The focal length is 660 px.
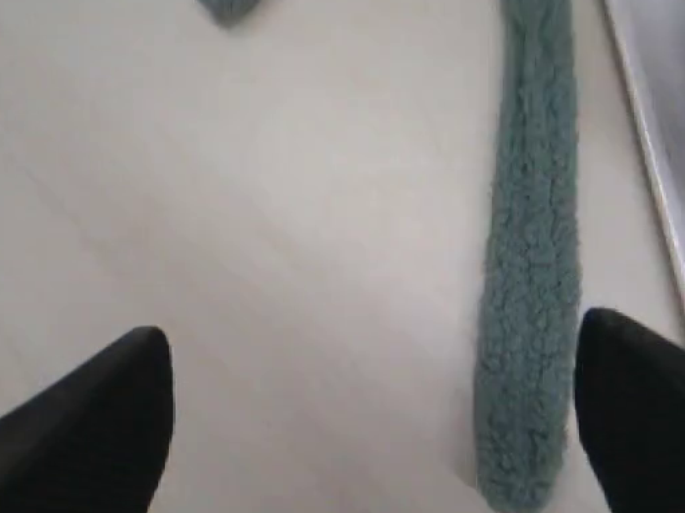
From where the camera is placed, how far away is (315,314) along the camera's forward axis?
0.272m

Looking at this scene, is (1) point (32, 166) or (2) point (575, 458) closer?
(2) point (575, 458)

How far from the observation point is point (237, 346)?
27.5cm

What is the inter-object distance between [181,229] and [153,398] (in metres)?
0.184

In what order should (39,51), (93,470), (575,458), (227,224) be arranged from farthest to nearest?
1. (39,51)
2. (227,224)
3. (575,458)
4. (93,470)

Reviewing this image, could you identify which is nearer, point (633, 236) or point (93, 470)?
point (93, 470)

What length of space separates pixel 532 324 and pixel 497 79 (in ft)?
0.346

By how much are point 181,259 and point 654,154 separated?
0.649 ft

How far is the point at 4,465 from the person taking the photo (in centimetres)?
7.3

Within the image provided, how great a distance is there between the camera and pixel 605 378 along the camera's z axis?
0.108m

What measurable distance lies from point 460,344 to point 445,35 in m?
0.135

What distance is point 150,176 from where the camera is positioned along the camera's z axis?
0.298 m

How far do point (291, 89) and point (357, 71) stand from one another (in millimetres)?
31

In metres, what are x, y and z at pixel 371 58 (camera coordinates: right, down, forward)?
(0.013, -0.089, 0.291)

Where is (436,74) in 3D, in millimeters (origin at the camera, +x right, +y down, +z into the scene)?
(41, -80, 284)

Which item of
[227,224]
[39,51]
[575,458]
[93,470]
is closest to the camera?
[93,470]

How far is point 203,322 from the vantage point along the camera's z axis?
11.02 inches

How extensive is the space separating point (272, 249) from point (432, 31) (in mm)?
120

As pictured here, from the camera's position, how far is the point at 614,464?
10.8cm

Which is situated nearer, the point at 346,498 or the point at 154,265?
the point at 346,498

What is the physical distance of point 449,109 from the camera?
0.920ft

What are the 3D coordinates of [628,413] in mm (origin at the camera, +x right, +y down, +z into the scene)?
(43, 24, 102)

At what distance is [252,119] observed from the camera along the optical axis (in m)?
0.295
